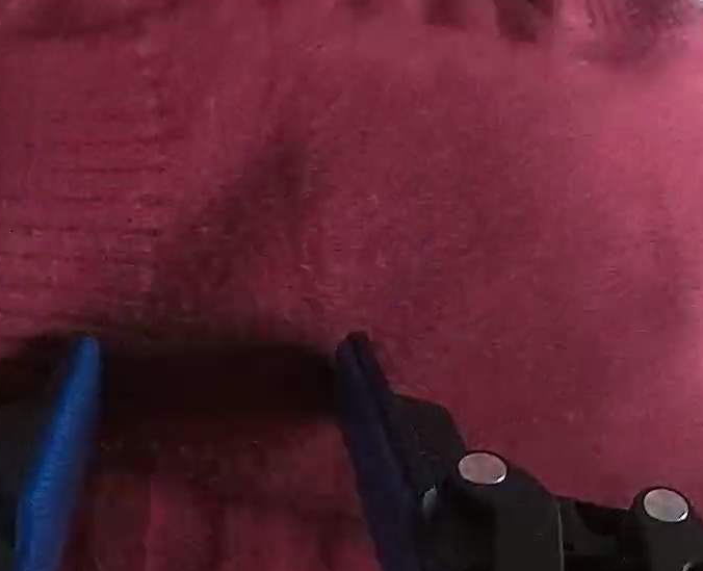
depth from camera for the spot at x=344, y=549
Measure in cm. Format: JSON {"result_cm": 12.3}
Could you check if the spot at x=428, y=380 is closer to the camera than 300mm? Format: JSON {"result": true}
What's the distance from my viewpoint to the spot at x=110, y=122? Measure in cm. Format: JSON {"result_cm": 12.4}
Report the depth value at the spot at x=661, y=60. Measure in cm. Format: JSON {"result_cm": 20.5}
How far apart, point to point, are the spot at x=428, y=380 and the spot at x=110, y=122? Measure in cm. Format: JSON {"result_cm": 8.9}
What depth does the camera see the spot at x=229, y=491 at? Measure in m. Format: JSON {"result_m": 0.117}
